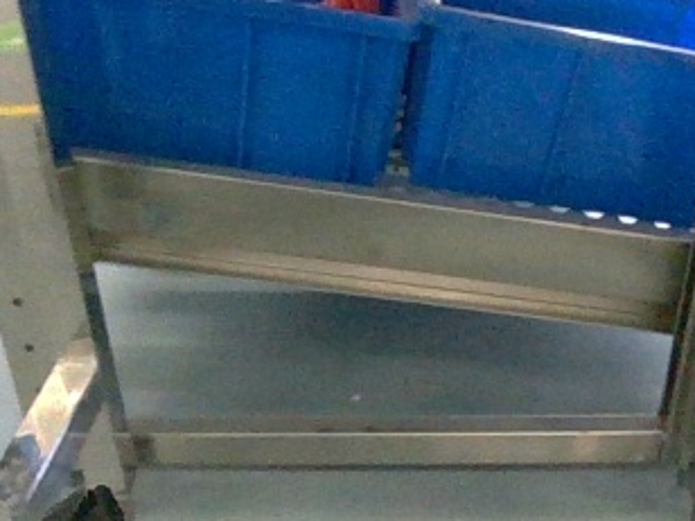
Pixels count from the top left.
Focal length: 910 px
From the viewpoint of this photo, the surface at <285, 156> is 34.0 inches away.
From the lens, the surface at <161, 242> is about 34.0 inches away.
The depth at the surface at <416, 5> is 33.7 inches.
Seen from the camera, the surface at <330, 174> lies at a depth of 34.3 inches.
Looking through the camera, the surface at <538, 181> is about 34.4 inches away.
The camera sees the surface at <127, 25> at a depth of 31.8 inches.
In camera coordinates, the surface at <152, 258> has a depth of 34.3 inches.
